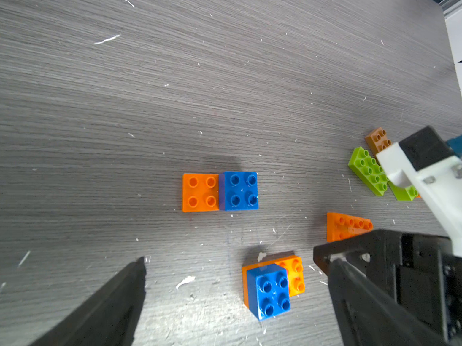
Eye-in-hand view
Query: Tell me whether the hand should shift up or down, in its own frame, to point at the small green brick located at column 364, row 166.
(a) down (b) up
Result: (a)
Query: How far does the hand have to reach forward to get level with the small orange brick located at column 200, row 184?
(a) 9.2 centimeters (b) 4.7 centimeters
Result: (a)
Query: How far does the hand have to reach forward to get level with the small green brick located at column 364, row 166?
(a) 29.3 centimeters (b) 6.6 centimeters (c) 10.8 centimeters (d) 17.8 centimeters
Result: (d)
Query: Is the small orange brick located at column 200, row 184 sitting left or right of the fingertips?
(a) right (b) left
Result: (b)
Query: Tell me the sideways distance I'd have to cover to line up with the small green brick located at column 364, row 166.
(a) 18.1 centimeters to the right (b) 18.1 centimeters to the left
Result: (a)
